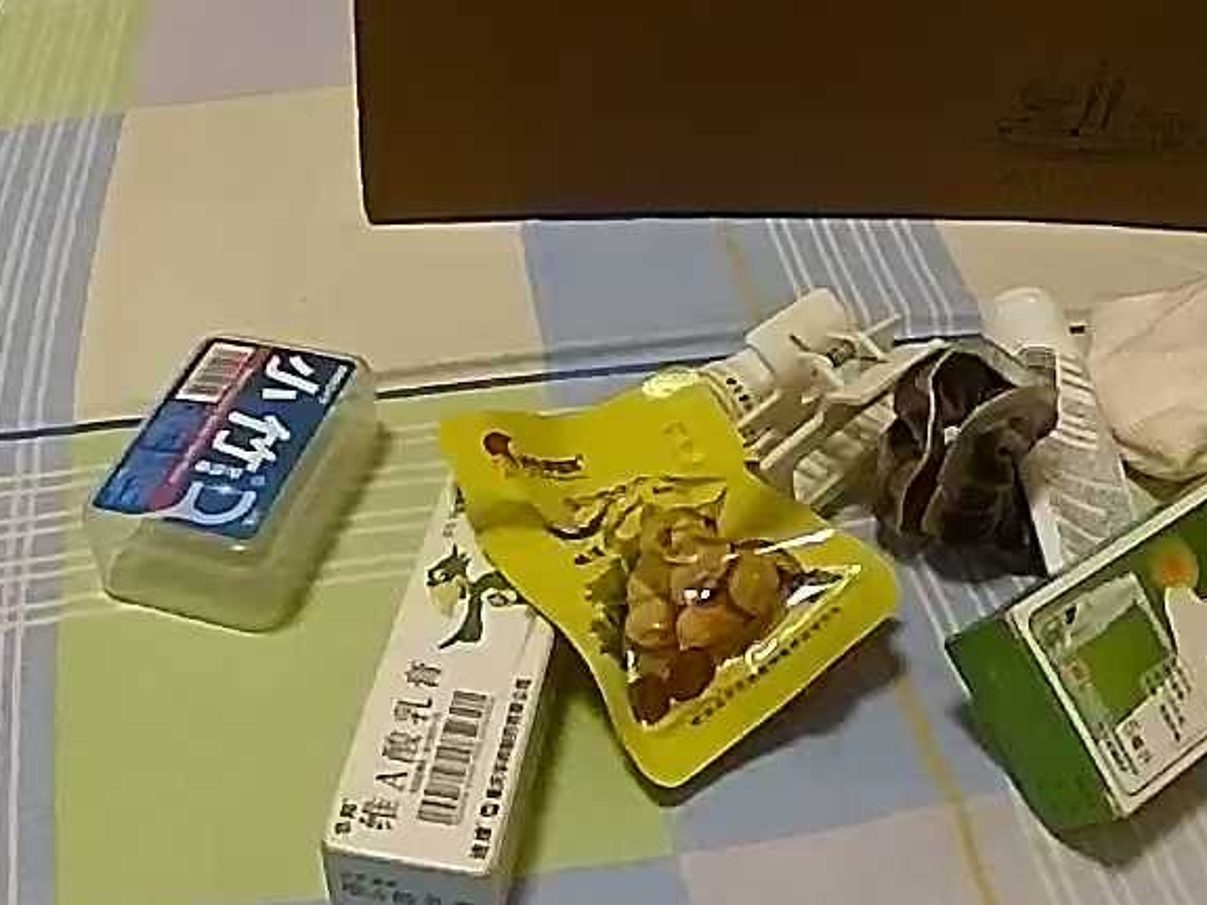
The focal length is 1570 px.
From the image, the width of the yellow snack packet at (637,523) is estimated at 64 mm.
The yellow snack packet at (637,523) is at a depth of 390 mm.
